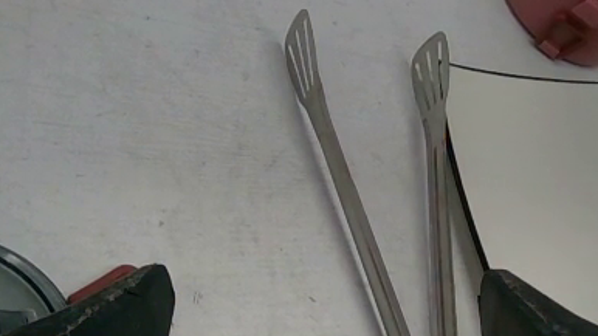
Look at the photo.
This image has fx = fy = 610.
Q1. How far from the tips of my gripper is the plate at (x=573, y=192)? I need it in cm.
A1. 36.8

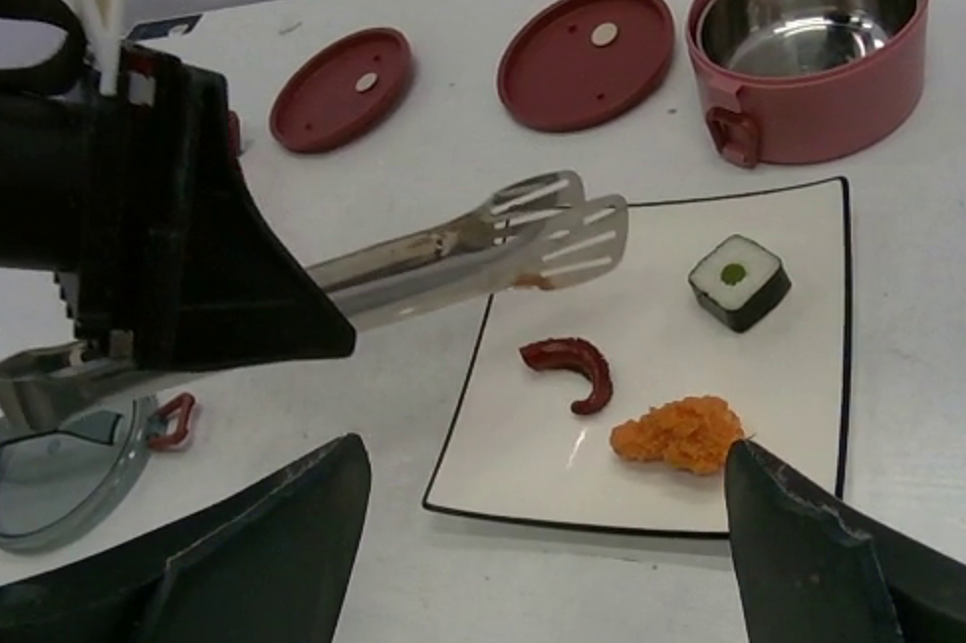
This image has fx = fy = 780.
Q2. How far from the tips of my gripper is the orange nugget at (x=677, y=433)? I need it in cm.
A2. 22.8

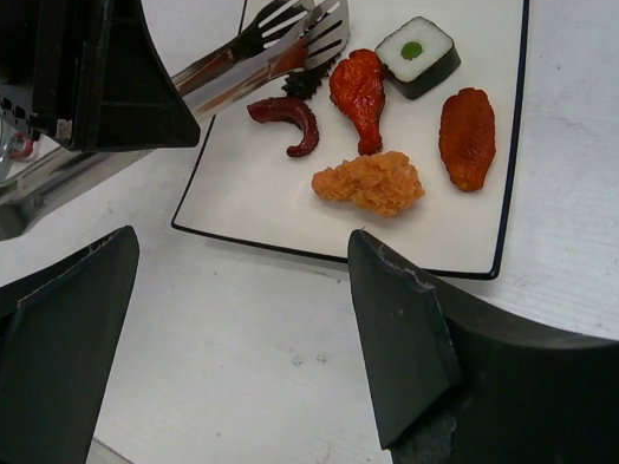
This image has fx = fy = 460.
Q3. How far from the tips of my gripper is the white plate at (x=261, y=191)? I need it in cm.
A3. 18.4

